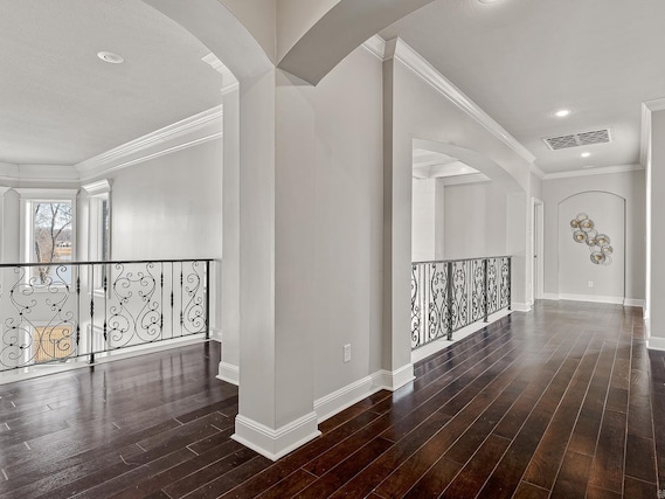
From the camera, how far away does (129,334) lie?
19.2 feet

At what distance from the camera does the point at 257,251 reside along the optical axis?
216cm

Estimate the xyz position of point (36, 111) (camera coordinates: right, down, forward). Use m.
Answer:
(-3.57, -1.67, 4.52)

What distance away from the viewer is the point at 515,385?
125 inches

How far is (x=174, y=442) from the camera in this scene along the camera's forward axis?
2.22m

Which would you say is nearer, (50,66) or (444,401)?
(444,401)

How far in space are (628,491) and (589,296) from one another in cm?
735

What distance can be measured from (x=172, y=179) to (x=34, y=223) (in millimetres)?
4434

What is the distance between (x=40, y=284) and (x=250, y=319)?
7.70 m

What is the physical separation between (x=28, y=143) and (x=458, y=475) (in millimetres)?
7234

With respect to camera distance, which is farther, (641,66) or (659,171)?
(659,171)

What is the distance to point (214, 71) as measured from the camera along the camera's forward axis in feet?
11.6

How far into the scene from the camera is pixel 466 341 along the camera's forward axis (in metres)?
4.58

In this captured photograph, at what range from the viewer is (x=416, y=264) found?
426cm

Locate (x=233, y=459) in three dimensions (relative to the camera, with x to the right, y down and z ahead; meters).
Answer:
(-0.54, 1.13, 2.03)

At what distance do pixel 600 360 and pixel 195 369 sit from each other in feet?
13.2

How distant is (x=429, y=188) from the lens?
27.3 ft

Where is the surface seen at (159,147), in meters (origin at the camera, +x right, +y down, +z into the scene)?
(-2.57, -1.51, 5.57)

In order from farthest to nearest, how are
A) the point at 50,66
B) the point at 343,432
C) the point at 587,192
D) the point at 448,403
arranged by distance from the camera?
1. the point at 587,192
2. the point at 50,66
3. the point at 448,403
4. the point at 343,432

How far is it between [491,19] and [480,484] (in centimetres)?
300

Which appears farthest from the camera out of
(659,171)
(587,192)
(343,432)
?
(587,192)

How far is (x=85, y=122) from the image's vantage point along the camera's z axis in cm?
494

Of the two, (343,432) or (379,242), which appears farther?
(379,242)
